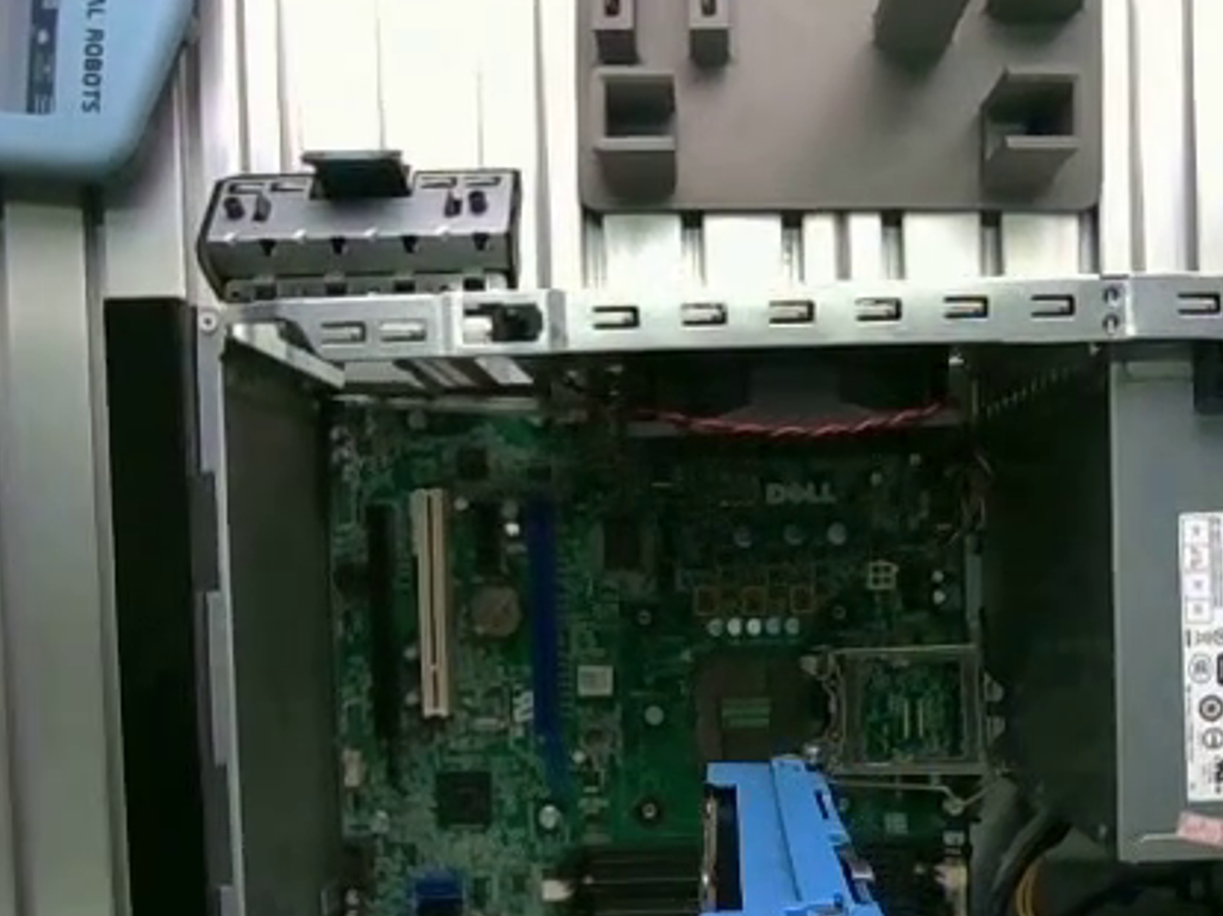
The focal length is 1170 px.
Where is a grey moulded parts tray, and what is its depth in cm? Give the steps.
Location: (811, 33)
Opposite edges: (582, 38), (1100, 38)
Span in the image = 1100 − 582 = 518 px
Real span ≈ 20.5 cm
Distance = focal length × real span ÷ span in the image = 1170 × 20.5 ÷ 518 = 46.3 cm
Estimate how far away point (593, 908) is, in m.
0.45
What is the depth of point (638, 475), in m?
0.45
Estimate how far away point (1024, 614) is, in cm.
39.8
